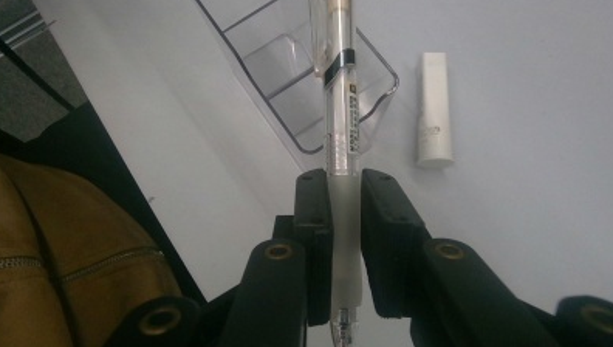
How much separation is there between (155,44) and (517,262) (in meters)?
0.34

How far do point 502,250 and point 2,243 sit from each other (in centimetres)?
34.0

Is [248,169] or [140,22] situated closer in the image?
[248,169]

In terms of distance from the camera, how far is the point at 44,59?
0.99m

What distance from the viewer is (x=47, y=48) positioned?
998 millimetres

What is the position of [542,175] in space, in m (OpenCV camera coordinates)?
(0.181, 0.002, 0.256)

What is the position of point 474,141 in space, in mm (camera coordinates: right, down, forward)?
(132, -25, 264)

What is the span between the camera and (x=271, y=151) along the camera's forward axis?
0.27 metres

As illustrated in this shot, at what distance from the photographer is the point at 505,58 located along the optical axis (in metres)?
0.28

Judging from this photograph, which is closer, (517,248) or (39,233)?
(517,248)

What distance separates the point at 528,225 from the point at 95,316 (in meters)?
0.34

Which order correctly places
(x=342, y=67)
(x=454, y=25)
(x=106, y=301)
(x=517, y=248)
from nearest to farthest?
(x=342, y=67)
(x=517, y=248)
(x=106, y=301)
(x=454, y=25)

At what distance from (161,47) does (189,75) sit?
0.04 metres

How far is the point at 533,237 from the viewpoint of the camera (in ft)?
0.81

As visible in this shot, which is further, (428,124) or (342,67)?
(428,124)

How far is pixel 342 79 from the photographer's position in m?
0.10

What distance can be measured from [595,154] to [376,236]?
27.4cm

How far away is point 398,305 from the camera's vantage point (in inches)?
3.07

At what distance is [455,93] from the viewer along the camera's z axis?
274 millimetres

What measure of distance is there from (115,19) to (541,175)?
38.1cm

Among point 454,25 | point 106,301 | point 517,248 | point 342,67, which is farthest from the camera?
point 454,25

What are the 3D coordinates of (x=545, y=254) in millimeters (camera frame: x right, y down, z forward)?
(174, 59, 244)

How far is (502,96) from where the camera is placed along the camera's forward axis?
10.68 inches
